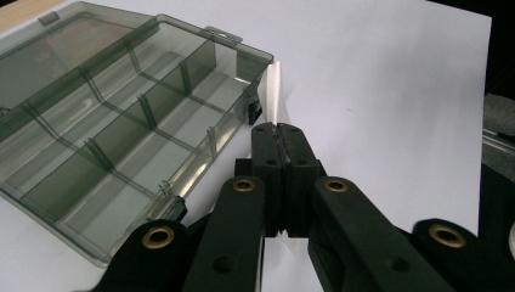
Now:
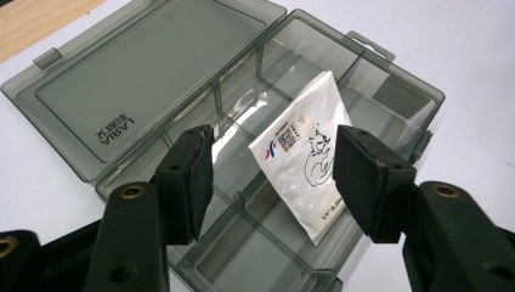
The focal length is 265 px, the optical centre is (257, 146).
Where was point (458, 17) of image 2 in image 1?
[311, 17]
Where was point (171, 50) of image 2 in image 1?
[62, 61]
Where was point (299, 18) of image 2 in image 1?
[166, 22]
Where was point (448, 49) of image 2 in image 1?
[303, 38]
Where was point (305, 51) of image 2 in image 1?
[183, 50]
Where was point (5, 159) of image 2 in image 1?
out of view
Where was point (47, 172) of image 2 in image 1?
out of view
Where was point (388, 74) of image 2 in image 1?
[236, 51]
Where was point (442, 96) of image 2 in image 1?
[271, 57]
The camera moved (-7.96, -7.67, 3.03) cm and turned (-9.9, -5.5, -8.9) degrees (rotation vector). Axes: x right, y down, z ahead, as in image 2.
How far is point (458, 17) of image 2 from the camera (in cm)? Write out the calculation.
Same point in image 1: (311, 17)
Lens distortion: small
Without the rotation = (311, 17) rotated by (9.9, 5.5, 8.9) degrees = (372, -37)
Parallax in x = 372 − 458 = -86 px
Pixels from centre = 372 − 257 = 115 px
Depth = (focal length × move right − pixels from centre × move ahead) ÷ parallax = (265 × (-7.96) − 115 × 3.03) ÷ (-86) = (-2109.4 − 348.45) ÷ (-86) = -2457.85 ÷ (-86) = 28.6 cm
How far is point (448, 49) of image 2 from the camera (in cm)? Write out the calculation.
Same point in image 1: (303, 38)
Lens distortion: small
Without the rotation = (303, 38) rotated by (9.9, 5.5, 8.9) degrees = (357, -12)
Parallax in x = 357 − 448 = -91 px
Pixels from centre = 357 − 257 = 100 px
Depth = (focal length × move right − pixels from centre × move ahead) ÷ parallax = (265 × (-7.96) − 100 × 3.03) ÷ (-91) = (-2109.4 − 303) ÷ (-91) = -2412.4 ÷ (-91) = 26.5 cm
